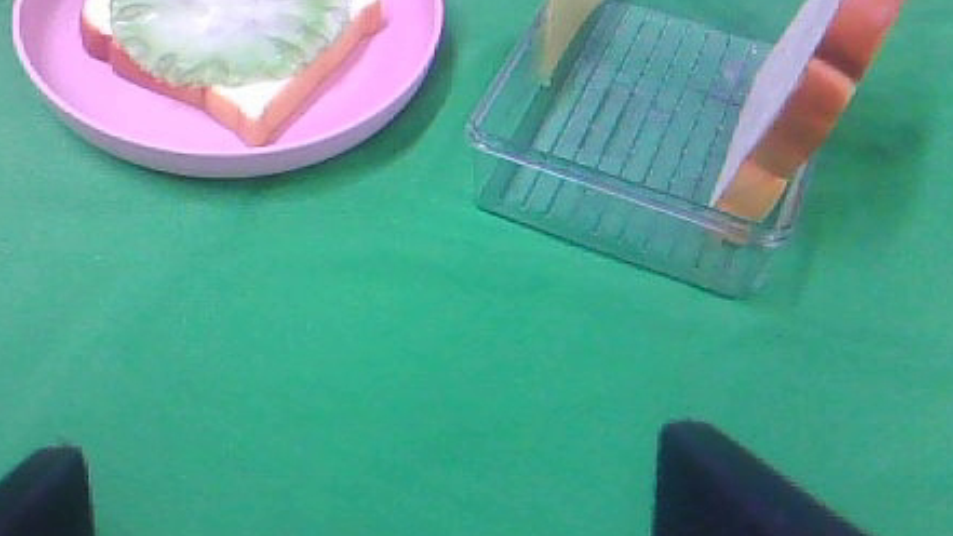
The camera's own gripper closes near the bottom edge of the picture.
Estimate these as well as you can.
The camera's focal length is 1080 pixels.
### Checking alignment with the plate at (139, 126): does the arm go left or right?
left

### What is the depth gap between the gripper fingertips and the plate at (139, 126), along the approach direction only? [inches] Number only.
15.1

